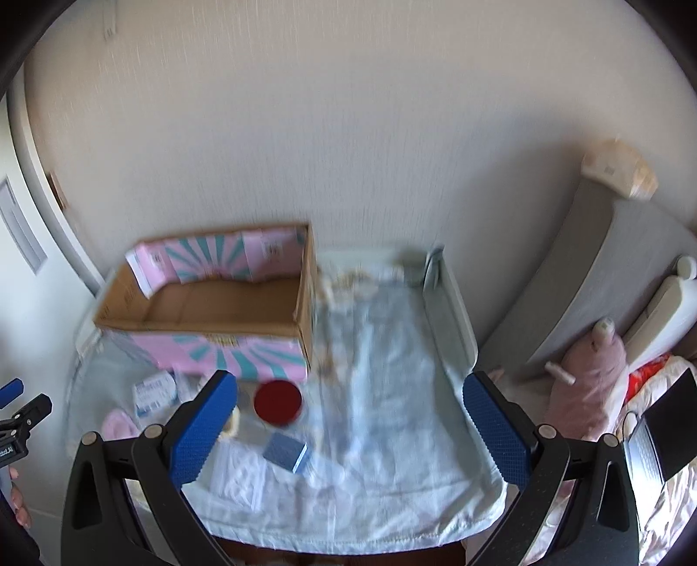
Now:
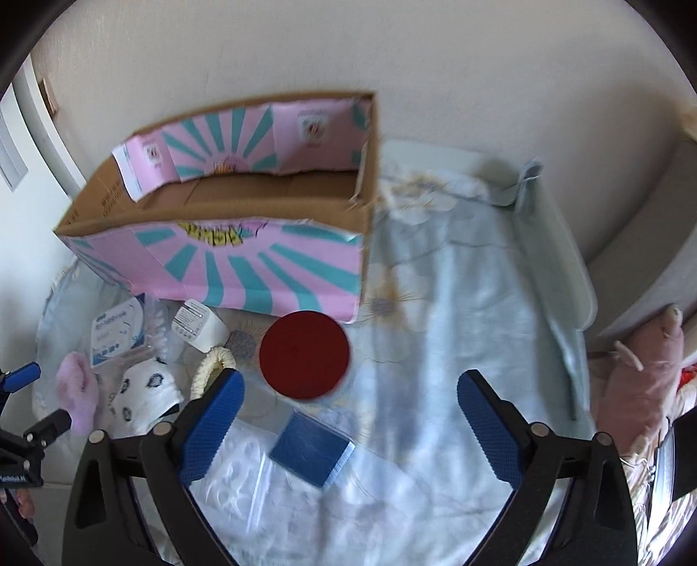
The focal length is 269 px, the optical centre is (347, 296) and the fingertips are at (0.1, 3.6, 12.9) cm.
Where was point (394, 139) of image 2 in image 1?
[330, 246]
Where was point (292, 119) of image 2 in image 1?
[258, 244]
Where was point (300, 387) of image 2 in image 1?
[276, 418]
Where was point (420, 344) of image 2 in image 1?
[347, 392]
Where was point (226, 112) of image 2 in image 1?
[211, 236]
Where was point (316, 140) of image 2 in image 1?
[276, 258]
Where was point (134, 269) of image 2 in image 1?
[164, 354]
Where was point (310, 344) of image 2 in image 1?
[280, 397]
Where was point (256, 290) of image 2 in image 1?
[247, 367]
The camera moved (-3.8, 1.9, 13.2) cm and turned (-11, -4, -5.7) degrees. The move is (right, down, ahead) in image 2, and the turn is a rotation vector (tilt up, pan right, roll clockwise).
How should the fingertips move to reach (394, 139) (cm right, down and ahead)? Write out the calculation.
Same point in image 1: (330, 246)
Lens distortion: too large to triangulate
Depth ≈ 25.2 cm
Right of the camera ≈ 5.1 cm
Down from the camera ≈ -17.0 cm
Offset = (right, down, depth) − fingertips = (5.1, -17.0, 25.2) − (0.1, 3.6, 12.9) = (5.0, -20.6, 12.3) cm
Would closing now pinch that exact spot? no
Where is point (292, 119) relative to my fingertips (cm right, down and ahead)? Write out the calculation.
Same point in image 1: (258, 244)
Lens distortion: too large to triangulate
Depth ≈ 21.4 cm
Right of the camera ≈ -5.3 cm
Down from the camera ≈ -17.1 cm
Offset = (right, down, depth) − fingertips = (-5.3, -17.1, 21.4) − (0.1, 3.6, 12.9) = (-5.4, -20.7, 8.5) cm
Would closing now pinch that exact spot? no
